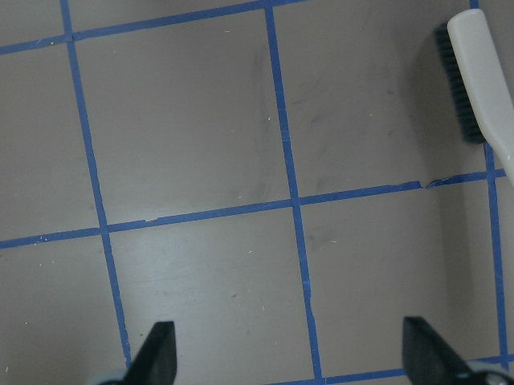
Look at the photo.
Centering the tool tip on the smooth cream-white plastic handle calls for a sideways translation of 20.5cm to the right.
The up/down move of the end effector in its own frame that lines it up with the smooth cream-white plastic handle is 20.4cm up.
Along the tool axis, the smooth cream-white plastic handle sits beyond the tool tip by 25.1cm.
